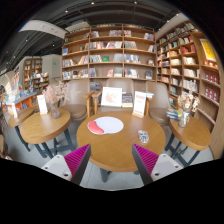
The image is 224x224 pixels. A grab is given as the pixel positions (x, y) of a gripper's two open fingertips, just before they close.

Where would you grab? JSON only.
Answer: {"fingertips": [[136, 136], [149, 137]]}

